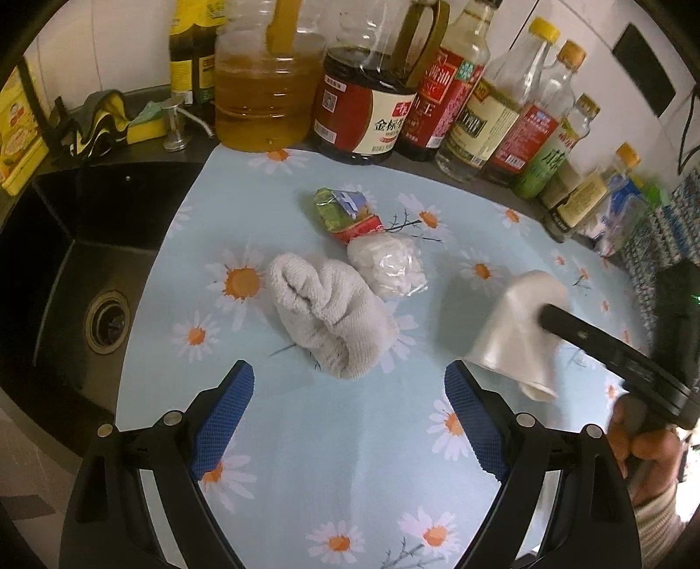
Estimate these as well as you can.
Distance between the rolled white knit cloth located at (328, 320) and point (374, 451) please
(in meters)
=> Approximately 0.098 metres.
What distance separates point (390, 77) from point (575, 340)? (in meters)
=> My estimate is 0.263 metres.
What's the camera's distance to the pale blue tablecloth located at (333, 460)? (in meters)
=> That's 0.153 metres.
